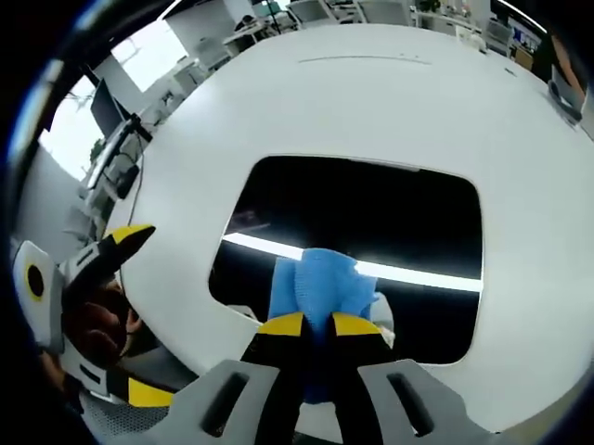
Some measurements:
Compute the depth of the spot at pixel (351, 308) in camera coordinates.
11.0 centimetres
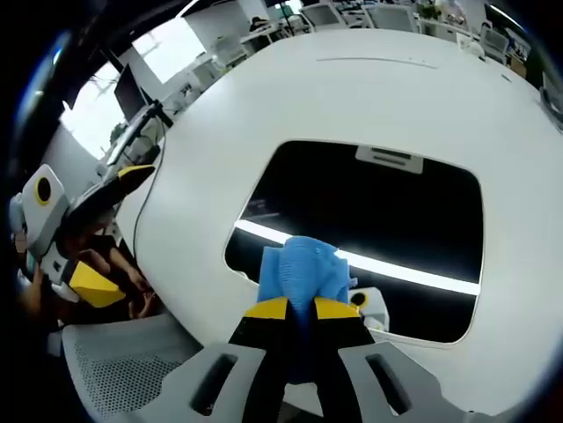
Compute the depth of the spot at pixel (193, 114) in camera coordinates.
43.6 centimetres
